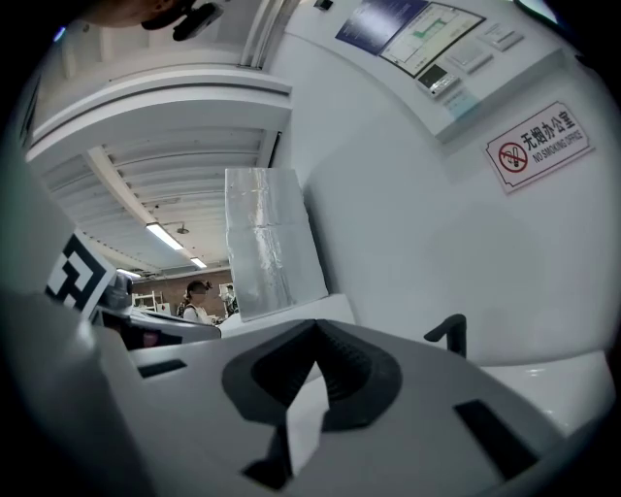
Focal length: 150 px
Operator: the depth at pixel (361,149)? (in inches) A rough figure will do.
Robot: Pixel (361,149) lies at roughly 18 in from the camera.
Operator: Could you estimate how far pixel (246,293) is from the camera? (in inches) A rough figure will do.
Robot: Pixel (246,293) has a depth from the camera of 19 in.
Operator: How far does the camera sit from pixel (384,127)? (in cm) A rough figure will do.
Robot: In camera coordinates, pixel (384,127) has a depth of 36 cm.
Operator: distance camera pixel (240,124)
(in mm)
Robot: Seen from the camera, pixel (240,124) lies at a depth of 899 mm.
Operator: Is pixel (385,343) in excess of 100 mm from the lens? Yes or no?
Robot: No.
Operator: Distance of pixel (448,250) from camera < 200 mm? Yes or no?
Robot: No.
